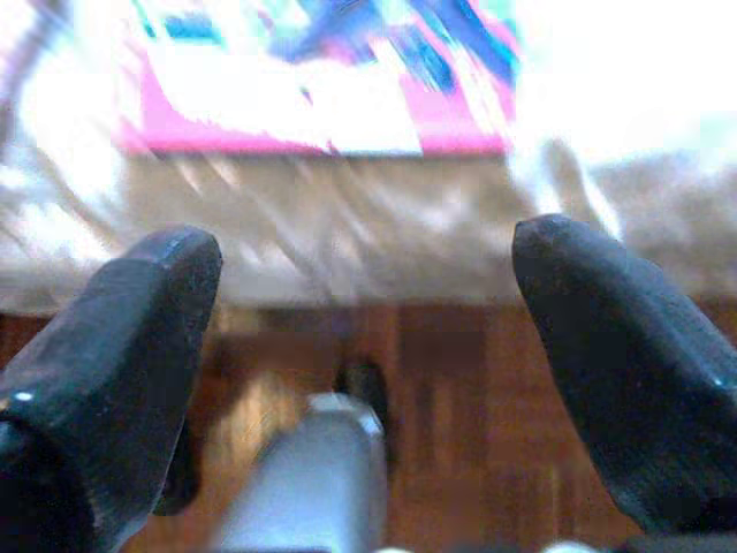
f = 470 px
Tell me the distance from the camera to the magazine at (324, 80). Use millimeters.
170 mm
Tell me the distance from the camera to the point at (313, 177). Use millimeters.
198 mm
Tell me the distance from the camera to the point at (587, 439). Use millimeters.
75 mm
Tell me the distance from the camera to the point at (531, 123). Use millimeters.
182 mm
